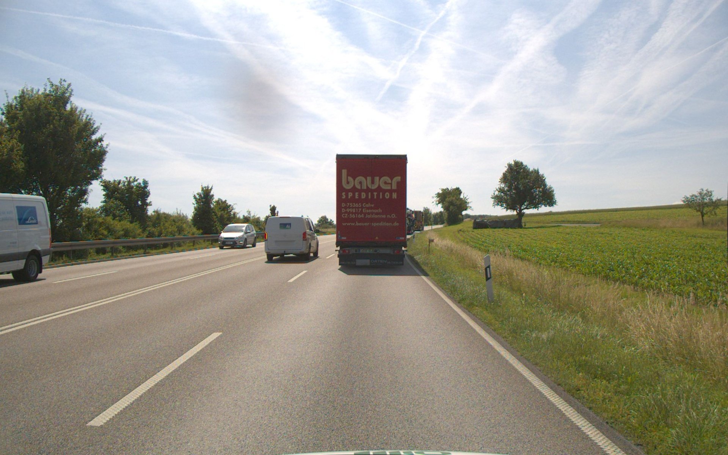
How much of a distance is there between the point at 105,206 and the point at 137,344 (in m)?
32.0

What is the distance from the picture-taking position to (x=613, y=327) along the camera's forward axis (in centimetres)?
965

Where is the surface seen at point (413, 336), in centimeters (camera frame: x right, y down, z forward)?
(62, 151, 860)

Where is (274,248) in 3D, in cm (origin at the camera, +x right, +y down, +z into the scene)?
(-385, 94, 2479)

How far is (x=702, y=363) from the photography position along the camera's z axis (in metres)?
7.12

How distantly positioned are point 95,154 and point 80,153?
137cm

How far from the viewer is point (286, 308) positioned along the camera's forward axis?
11512mm

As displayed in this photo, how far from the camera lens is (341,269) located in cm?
2110

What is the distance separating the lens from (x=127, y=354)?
7325 millimetres

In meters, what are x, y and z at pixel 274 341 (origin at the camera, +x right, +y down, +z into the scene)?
(-1.27, 1.49, 8.16)

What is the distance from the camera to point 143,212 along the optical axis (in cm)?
4118

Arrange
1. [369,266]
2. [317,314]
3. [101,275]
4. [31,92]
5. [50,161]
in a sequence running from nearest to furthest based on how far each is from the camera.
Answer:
[317,314]
[101,275]
[369,266]
[50,161]
[31,92]

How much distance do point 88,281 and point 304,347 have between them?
11.9 meters

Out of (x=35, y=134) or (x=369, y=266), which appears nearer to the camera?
(x=369, y=266)

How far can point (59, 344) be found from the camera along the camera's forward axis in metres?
7.91

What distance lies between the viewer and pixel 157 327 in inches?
368

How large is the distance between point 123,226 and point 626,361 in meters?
34.5

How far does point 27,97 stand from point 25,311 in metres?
22.4

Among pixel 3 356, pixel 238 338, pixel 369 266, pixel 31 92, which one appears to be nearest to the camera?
pixel 3 356

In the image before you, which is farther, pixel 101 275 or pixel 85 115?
pixel 85 115

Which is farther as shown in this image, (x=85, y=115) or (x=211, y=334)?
(x=85, y=115)

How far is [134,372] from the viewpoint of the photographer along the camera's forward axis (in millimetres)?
6429

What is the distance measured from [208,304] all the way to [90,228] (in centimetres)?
2488
